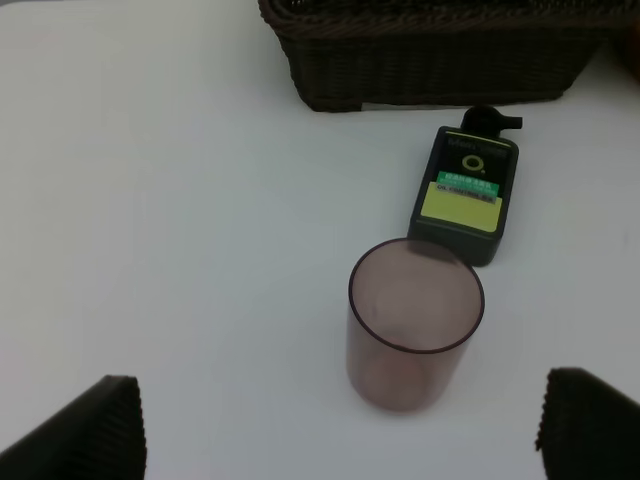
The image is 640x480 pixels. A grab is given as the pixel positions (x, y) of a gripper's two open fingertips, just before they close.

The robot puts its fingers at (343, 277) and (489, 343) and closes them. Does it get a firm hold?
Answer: Yes

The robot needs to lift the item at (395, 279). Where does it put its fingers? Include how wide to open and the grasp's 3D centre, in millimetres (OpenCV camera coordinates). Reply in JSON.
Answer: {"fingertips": [[329, 294], [492, 341]], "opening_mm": 90, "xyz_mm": [45, 39, 327]}

